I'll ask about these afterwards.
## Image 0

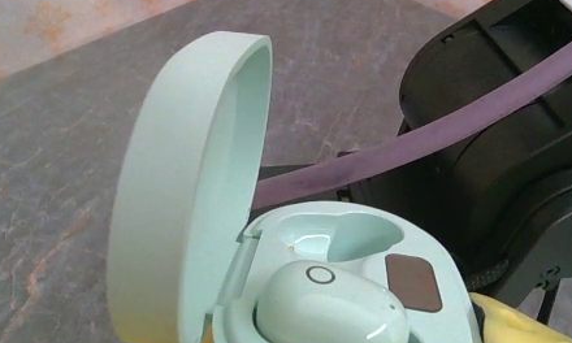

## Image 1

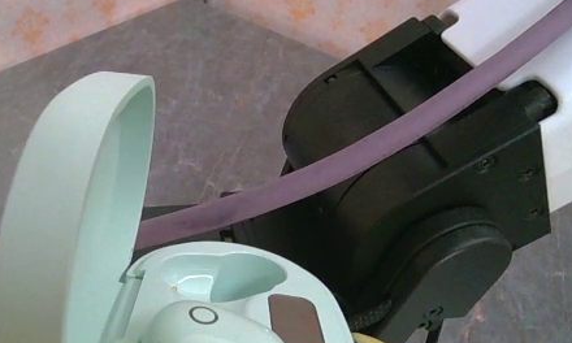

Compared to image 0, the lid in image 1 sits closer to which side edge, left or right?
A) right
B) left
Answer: B
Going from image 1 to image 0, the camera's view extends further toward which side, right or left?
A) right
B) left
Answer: B
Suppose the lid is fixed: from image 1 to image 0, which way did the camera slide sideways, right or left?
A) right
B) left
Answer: B
